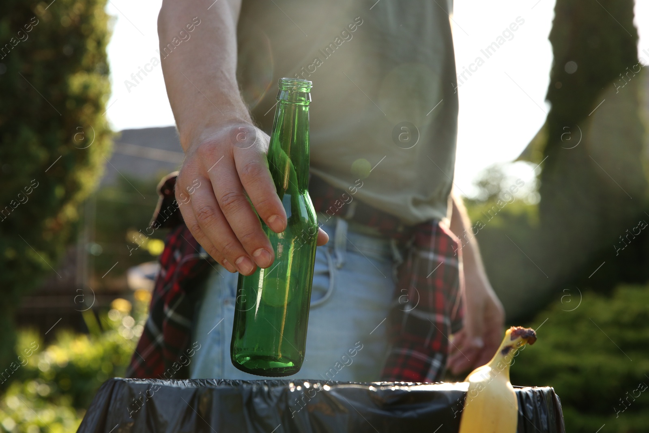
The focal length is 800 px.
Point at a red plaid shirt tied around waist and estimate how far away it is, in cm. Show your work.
Pixel: (407, 313)
Edge pixels: (152, 295), (461, 287)
Span in pixels = √((461 − 152)² + (295 − 287)²) = 309 px
True span ≈ 32.8 cm
Depth = focal length × true span / span in pixels = 800 × 32.8 / 309 = 84.9 cm
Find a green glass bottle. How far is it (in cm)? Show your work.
Pixel: (292, 246)
Edge pixels: (266, 374), (302, 80)
Span in pixels = √((302 − 266)² + (374 − 80)²) = 296 px
True span ≈ 26.1 cm
Depth = focal length × true span / span in pixels = 800 × 26.1 / 296 = 70.5 cm
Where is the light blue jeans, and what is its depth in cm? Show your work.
Pixel: (329, 313)
Edge pixels: (190, 365), (394, 283)
Span in pixels = √((394 − 190)² + (365 − 283)²) = 220 px
True span ≈ 22.4 cm
Depth = focal length × true span / span in pixels = 800 × 22.4 / 220 = 81.5 cm
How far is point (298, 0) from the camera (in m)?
0.829
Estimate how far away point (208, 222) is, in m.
0.628
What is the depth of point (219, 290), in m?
0.799
